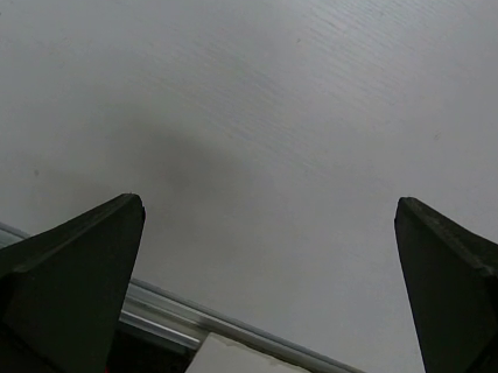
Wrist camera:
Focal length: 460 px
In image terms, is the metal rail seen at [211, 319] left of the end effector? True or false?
true
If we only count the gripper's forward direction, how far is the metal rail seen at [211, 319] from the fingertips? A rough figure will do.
Something like 4 cm.
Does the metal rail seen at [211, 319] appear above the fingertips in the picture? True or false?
False.
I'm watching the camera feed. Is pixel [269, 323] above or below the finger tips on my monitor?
In the camera image, pixel [269, 323] is below the finger tips.
